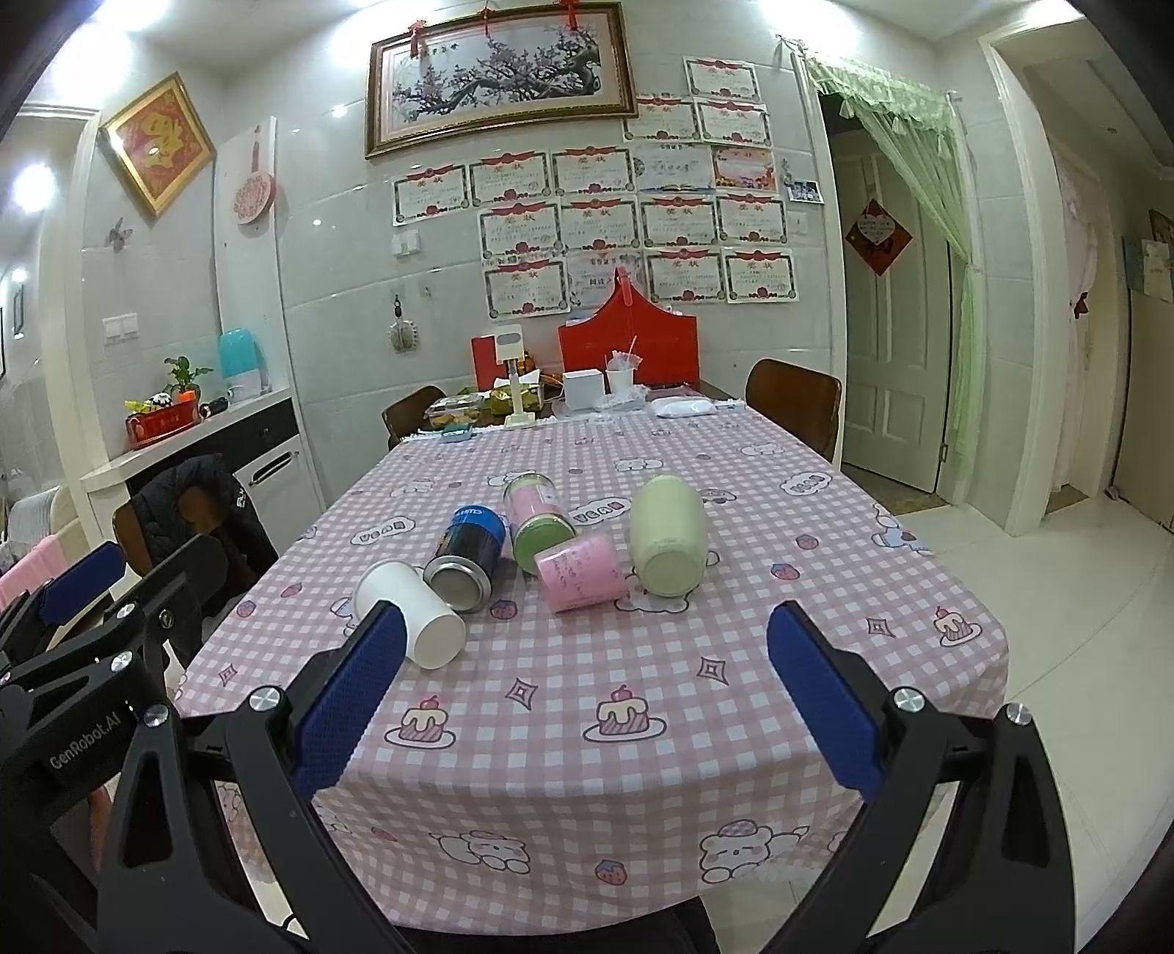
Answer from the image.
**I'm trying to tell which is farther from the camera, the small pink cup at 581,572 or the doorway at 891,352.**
the doorway

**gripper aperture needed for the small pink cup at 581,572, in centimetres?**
roughly 6.8 cm

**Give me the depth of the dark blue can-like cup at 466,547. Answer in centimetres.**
roughly 40.4 cm

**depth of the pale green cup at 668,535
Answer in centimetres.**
roughly 38.5 cm

